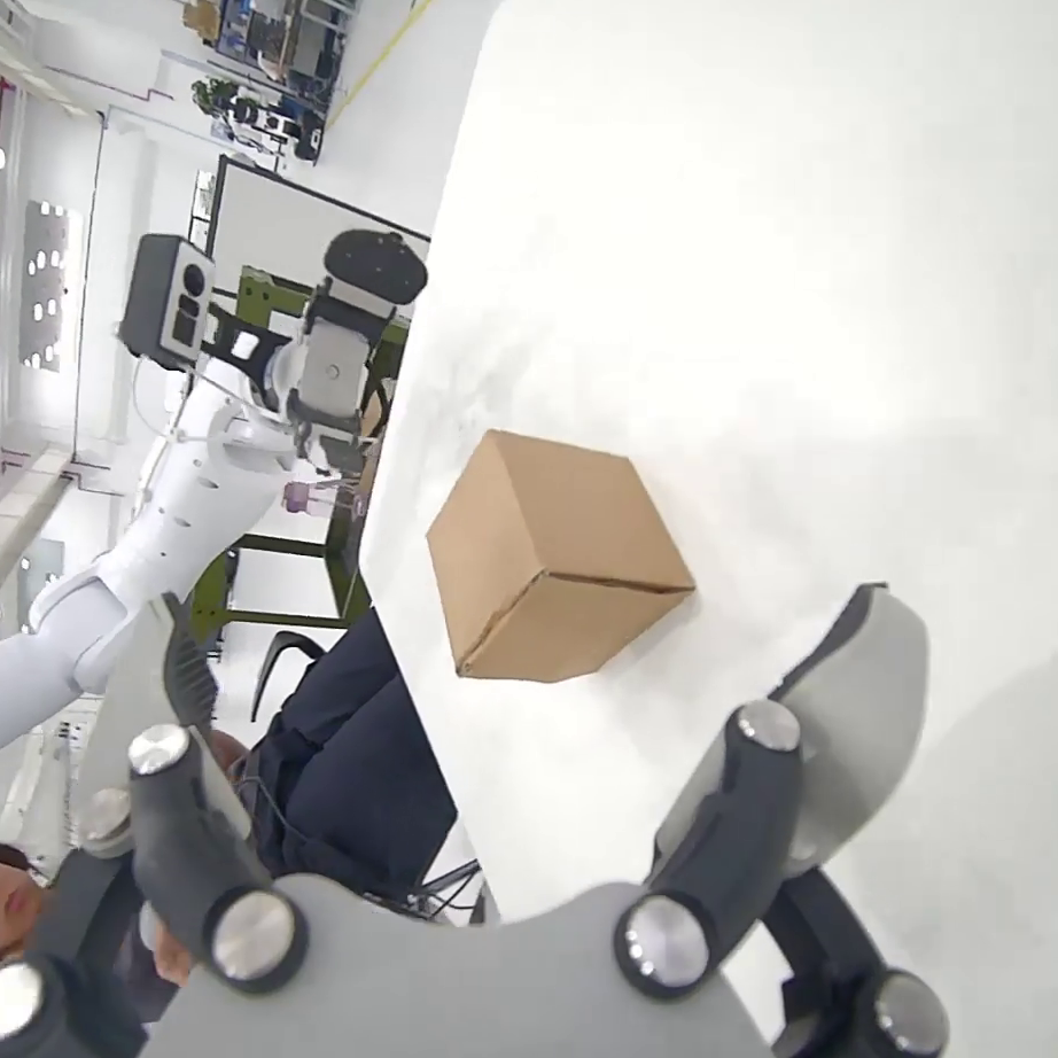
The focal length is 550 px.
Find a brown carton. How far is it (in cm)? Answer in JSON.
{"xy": [553, 555], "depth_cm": 20.8}
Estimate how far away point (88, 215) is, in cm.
525.7
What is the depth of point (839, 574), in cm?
17.9
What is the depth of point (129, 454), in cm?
583.5
